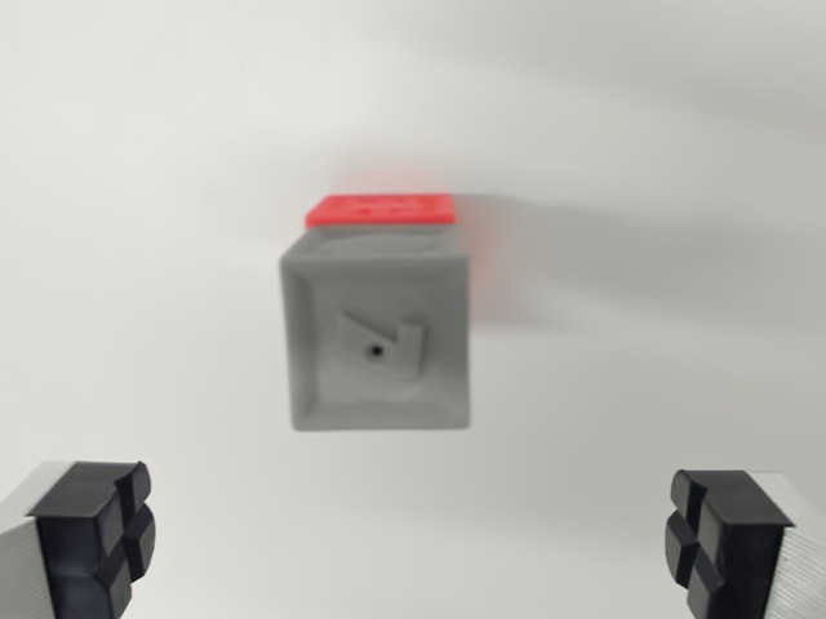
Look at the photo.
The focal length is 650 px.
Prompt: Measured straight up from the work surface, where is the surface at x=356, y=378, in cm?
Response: Its height is 10.4 cm.

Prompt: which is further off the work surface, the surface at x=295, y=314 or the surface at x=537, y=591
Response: The surface at x=295, y=314 is higher.

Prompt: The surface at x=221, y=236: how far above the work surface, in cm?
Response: Its height is 0.0 cm.

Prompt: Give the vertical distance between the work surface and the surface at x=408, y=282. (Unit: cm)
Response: Its height is 10.4 cm.

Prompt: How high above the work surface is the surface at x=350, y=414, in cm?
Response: Its height is 10.5 cm.

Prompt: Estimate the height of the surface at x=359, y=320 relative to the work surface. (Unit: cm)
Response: It's 10.4 cm up.

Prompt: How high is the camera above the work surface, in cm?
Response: The camera is at 28.9 cm.

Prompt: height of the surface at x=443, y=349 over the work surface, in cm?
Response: It's 10.3 cm up.

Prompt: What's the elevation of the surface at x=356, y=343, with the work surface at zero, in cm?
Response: It's 10.4 cm up.

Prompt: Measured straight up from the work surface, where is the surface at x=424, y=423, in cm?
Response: It's 10.5 cm up.

